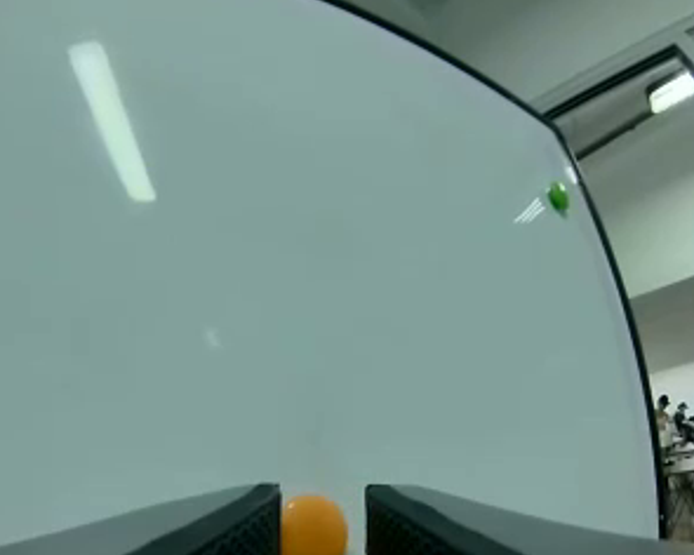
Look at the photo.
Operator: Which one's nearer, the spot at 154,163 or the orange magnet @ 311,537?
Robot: the orange magnet @ 311,537
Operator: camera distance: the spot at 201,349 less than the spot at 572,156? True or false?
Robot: true
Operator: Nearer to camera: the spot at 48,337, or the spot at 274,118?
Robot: the spot at 48,337
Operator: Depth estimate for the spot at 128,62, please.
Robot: around 6.1 inches
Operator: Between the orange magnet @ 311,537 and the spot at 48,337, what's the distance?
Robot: around 4.5 inches
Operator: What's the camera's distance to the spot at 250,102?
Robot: around 7.2 inches
